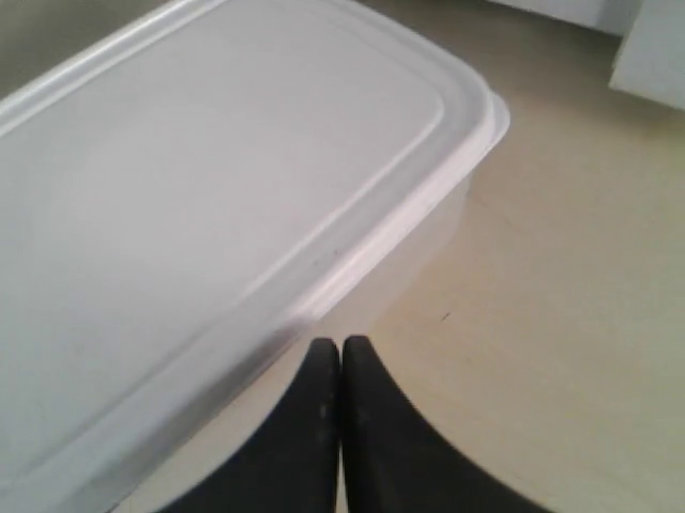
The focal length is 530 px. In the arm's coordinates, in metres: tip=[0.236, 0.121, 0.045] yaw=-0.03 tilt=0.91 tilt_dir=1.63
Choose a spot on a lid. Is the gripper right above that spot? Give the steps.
Lid: pixel (215, 160)
Going straight down, the gripper lands at: (355, 430)
Offset right in the picture ≈ -0.039 m
Offset up in the picture ≈ 0.068 m
Picture right, in the arm's axes = (cos(yaw), sin(yaw)) = (cos(-0.03), sin(-0.03)) = (1.000, -0.030)
Picture up, in the arm's axes = (-sin(yaw), cos(yaw)) = (0.030, 1.000)
Move = offset right × picture right + offset up × picture up = -0.039 × (1.000, -0.030) + 0.068 × (0.030, 1.000) = (-0.037, 0.069) m
Goal = tip + move = (0.236, 0.121) + (-0.037, 0.069) = (0.199, 0.190) m
Length of the move = √((-0.037)² + 0.069²) = 0.078 m
Lined up (within 0.02 m)? 0.078 ≥ 0.02, so no
